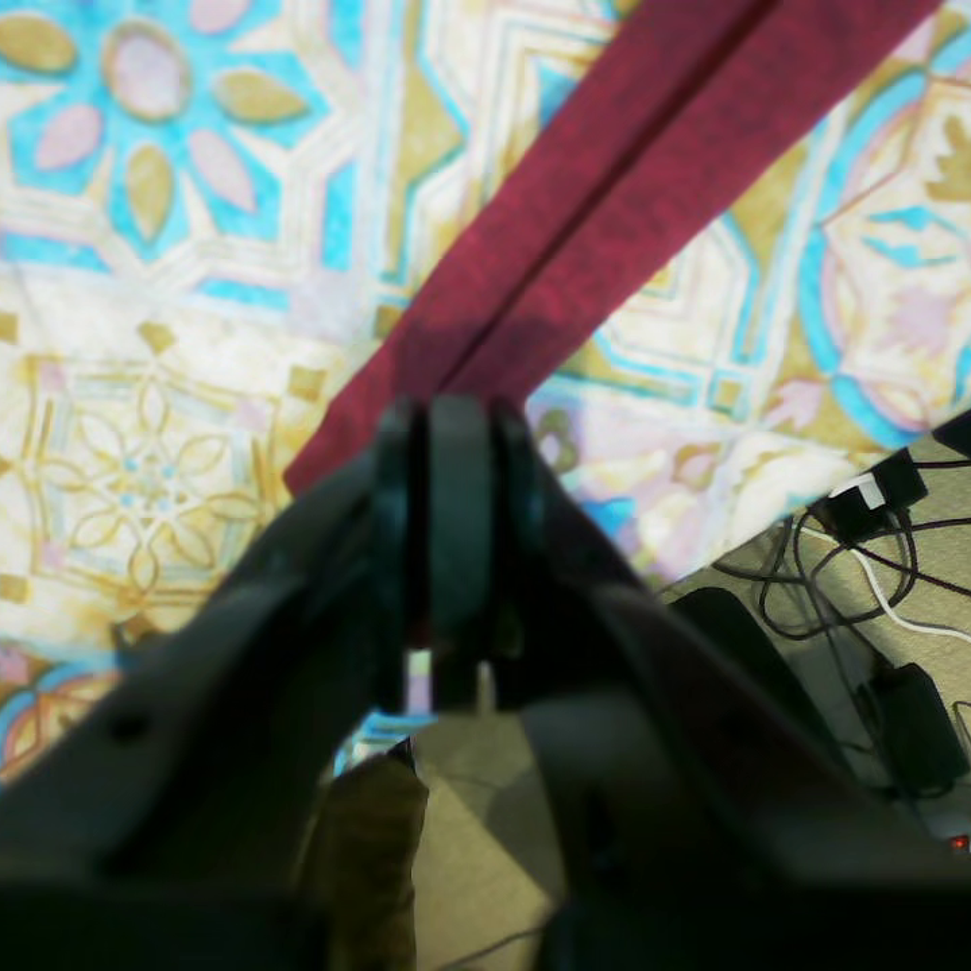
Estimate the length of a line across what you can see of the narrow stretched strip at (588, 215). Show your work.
Actual size ≈ 3.5 cm
Edges: (527, 151), (648, 279)
Apparent size = √((648 - 527)² + (279 - 151)²) = 176 px
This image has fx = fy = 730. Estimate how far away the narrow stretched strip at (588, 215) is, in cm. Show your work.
Distance from the camera = focal length · actual size / apparent size = 730 · 3.5 / 176 = 14.5 cm
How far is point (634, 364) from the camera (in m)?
0.16
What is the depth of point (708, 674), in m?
0.07
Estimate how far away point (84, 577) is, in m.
0.18
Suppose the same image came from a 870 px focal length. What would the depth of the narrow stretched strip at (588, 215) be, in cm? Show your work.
Distance from the camera = focal length · actual size / apparent size = 870 · 3.5 / 176 = 17.3 cm
